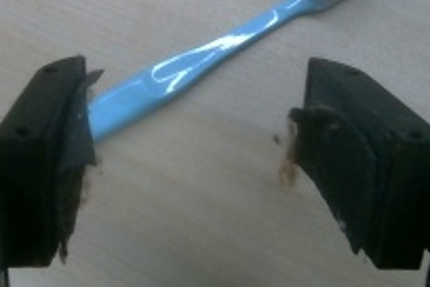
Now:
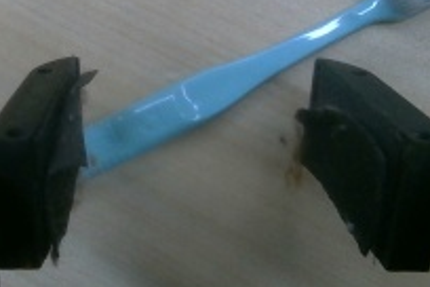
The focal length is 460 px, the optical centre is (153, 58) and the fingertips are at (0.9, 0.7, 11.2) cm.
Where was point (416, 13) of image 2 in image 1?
[333, 5]
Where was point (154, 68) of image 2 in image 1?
[129, 62]
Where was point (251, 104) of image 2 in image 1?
[207, 84]
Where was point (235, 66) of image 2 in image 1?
[191, 55]
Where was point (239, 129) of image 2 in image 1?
[199, 106]
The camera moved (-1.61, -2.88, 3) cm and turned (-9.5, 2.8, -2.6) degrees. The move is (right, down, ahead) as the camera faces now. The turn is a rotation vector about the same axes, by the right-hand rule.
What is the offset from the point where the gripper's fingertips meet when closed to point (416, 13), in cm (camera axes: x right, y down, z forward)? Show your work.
In image 1: (333, 5)
Lens distortion: small
Without the rotation = (333, 5) rotated by (9.5, -2.8, 2.6) degrees = (317, -65)
Disparity in x = 317 − 416 = -99 px
Pixels from centre = 317 − 153 = 164 px
Depth = (focal length × move right − pixels from centre × move ahead) ÷ disparity = (460 × (-1.61) − 164 × 3) ÷ (-99) = (-740.6 − 492) ÷ (-99) = -1232.6 ÷ (-99) = 12.5 cm
Right of the camera = (x − centre x) × depth ÷ focal length = (416 − 153) × 12.5 ÷ 460 = 7.1 cm
Down from the camera = (y − centre y) × depth ÷ focal length = (13 − 58) × 12.5 ÷ 460 = -1.2 cm
Offset = (right, down, depth) − fingertips = (7.1, -1.2, 12.5) − (0.9, 0.7, 11.2) = (6.2, -1.9, 1.3) cm
Between the fingers? no
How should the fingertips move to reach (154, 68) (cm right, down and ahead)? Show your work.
In image 1: (129, 62)
Lens distortion: small
Without the rotation = (129, 62) rotated by (9.5, -2.8, 2.6) degrees = (107, -17)
Disparity in y = -17 − 68 = -85 px
Pixels from centre = -17 − 58 = -75 px
Depth = (focal length × move down − pixels from centre × move ahead) ÷ disparity = (460 × (-2.88) − (-75) × 3) ÷ (-85) = (-1324.8 − (-225)) ÷ (-85) = -1099.8 ÷ (-85) = 12.9 cm
Right of the camera = (x − centre x) × depth ÷ focal length = (154 − 153) × 12.9 ÷ 460 = 0.0 cm
Down from the camera = (y − centre y) × depth ÷ focal length = (68 − 58) × 12.9 ÷ 460 = 0.3 cm
Offset = (right, down, depth) − fingertips = (0.0, 0.3, 12.9) − (0.9, 0.7, 11.2) = (-0.9, -0.4, 1.7) cm
Between the fingers? no
